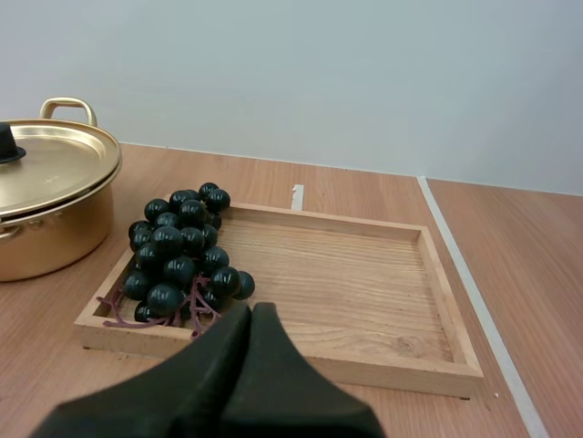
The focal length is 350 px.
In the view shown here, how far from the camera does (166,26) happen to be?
397mm

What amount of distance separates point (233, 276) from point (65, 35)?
1.266ft

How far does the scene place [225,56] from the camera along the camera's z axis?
0.41m

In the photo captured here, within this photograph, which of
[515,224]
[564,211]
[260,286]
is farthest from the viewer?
[564,211]

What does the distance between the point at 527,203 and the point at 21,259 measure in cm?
54.3

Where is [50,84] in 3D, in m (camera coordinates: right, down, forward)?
(-0.311, -0.177, 0.448)

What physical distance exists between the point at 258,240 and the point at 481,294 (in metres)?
0.21

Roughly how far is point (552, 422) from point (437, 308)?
0.316 feet

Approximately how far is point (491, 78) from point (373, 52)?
14.1 cm

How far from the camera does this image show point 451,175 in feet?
1.57

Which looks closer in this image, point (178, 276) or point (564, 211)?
point (178, 276)

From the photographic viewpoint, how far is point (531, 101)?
0.42 meters

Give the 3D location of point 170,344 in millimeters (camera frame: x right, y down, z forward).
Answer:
(-79, 78, 226)

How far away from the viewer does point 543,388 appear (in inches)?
9.56

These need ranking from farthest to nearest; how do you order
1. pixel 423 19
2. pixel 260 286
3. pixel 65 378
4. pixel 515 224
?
pixel 515 224 → pixel 423 19 → pixel 260 286 → pixel 65 378

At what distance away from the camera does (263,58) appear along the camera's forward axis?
41.0 cm

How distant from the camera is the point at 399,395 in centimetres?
22.9

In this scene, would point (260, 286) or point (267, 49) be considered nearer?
point (260, 286)

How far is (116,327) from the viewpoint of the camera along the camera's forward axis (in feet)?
0.73

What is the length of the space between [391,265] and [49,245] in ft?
0.92

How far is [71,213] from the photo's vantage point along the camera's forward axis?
262 millimetres

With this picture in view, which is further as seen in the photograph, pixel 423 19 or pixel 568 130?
pixel 568 130

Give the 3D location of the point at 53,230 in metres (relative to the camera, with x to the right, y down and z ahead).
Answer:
(-0.177, 0.006, 0.258)
